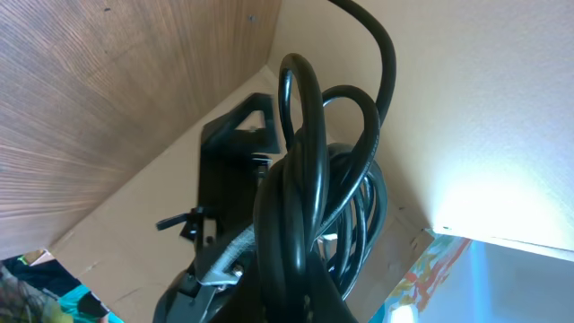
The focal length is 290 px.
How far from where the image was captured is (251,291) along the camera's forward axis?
0.066 metres

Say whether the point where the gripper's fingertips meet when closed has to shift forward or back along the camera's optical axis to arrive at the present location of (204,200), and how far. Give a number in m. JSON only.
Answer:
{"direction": "forward", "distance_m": 0.133}

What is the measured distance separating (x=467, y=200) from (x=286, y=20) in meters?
0.580

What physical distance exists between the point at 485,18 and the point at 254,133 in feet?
1.023

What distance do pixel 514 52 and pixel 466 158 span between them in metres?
0.252

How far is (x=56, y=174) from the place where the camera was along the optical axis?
490 mm

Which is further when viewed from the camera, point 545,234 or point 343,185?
point 545,234

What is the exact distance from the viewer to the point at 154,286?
2.563 ft

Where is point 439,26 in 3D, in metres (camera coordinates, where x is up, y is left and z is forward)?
(0.183, -0.205, 0.388)

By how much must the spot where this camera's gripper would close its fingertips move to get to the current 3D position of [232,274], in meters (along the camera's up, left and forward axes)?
(-0.043, 0.037, 0.104)

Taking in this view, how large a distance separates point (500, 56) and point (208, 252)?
41.3cm

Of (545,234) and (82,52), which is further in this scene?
(545,234)

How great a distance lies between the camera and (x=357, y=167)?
10.7 cm

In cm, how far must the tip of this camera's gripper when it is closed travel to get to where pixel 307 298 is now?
2.5

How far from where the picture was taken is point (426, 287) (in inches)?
113.58

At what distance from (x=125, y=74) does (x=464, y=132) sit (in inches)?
21.93

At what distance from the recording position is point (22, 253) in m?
0.651

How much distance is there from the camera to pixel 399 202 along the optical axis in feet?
3.111

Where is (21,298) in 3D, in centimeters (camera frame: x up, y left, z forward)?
(-88.1, 172.7, 186.9)

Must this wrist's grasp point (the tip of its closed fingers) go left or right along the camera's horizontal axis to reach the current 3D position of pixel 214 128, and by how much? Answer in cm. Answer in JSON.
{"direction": "left", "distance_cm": 5.6}

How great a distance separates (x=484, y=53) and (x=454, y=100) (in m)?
0.107

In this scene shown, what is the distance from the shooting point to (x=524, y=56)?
0.344 m

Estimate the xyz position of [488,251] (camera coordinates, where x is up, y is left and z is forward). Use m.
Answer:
(-0.694, -1.560, 2.236)

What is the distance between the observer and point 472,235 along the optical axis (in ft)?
2.501

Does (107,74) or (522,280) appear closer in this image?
(107,74)

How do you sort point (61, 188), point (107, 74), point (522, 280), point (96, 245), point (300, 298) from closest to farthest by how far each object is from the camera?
1. point (300, 298)
2. point (107, 74)
3. point (61, 188)
4. point (96, 245)
5. point (522, 280)

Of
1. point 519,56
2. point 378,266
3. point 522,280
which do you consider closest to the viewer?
point 519,56
